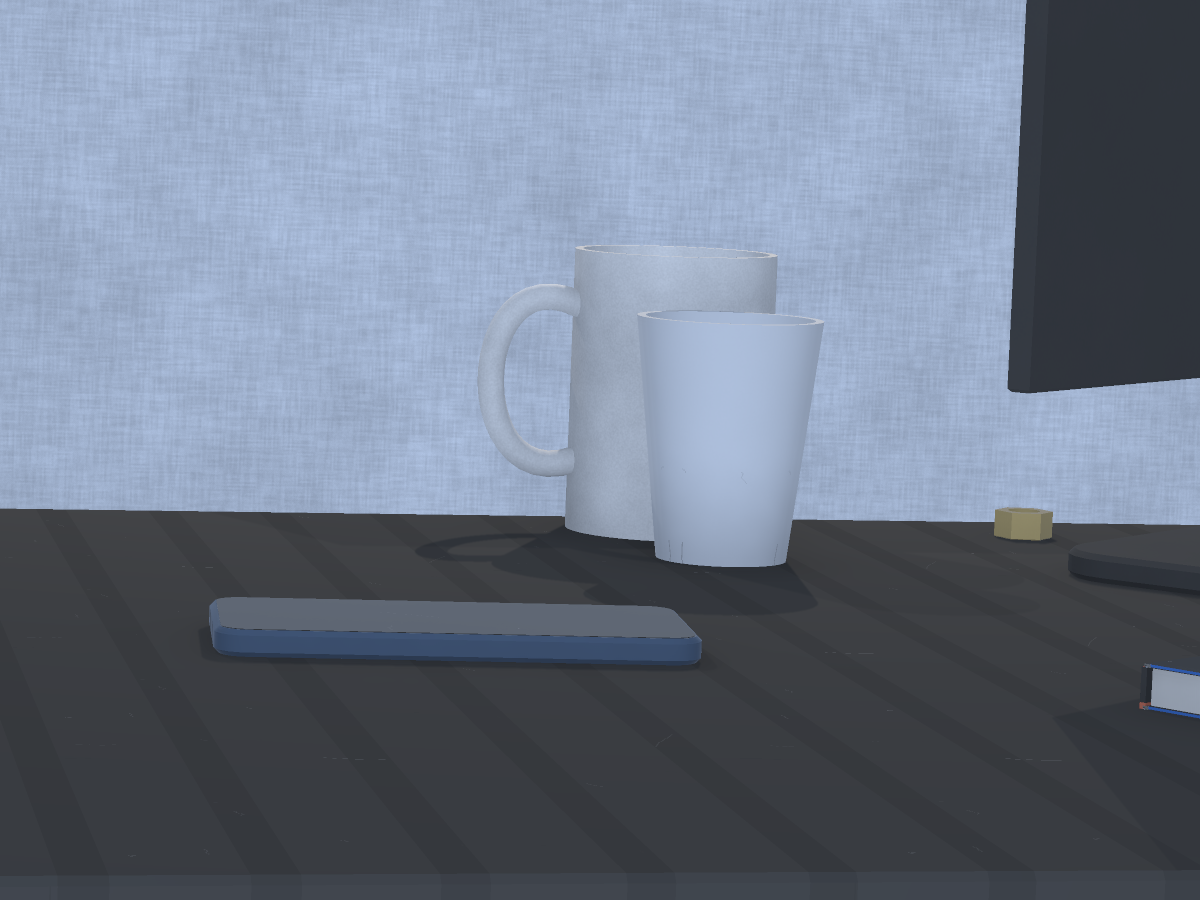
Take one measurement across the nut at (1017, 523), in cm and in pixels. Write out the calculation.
Real size ≈ 2.1 cm
Endpoints: (995, 522), (1051, 525)
Size in pixels = sqrt((1051 - 995)^2 + (525 - 522)^2) = 56 px
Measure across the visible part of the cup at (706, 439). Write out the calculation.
Real size ≈ 5.6 cm
Endpoints: (647, 439), (805, 439)
Size in pixels = 805 - 647 = 158 px
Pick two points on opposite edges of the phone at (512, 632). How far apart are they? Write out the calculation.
Real size ≈ 14.5 cm
Endpoints: (210, 626), (697, 636)
Size in pixels = sqrt((697 - 210)^2 + (636 - 626)^2) = 487 px
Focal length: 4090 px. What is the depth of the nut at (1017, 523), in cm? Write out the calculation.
Depth = focal length * real size / size in pixels = 4090 * 2.1 / 56 = 153.4 cm
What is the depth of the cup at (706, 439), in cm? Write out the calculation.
Depth = focal length * real size / size in pixels = 4090 * 5.6 / 158 = 145.0 cm
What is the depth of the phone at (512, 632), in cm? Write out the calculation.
Depth = focal length * real size / size in pixels = 4090 * 14.5 / 487 = 121.8 cm
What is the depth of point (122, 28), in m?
1.862
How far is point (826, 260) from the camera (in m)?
1.942
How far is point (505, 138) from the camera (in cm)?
190.4
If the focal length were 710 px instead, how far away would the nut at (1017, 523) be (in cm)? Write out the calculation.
Depth = focal length * real size / size in pixels = 710 * 2.1 / 56 = 26.6 cm
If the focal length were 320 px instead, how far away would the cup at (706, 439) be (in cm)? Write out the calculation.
Depth = focal length * real size / size in pixels = 320 * 5.6 / 158 = 11.3 cm
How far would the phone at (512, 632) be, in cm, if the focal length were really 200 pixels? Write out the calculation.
Depth = focal length * real size / size in pixels = 200 * 14.5 / 487 = 6.0 cm
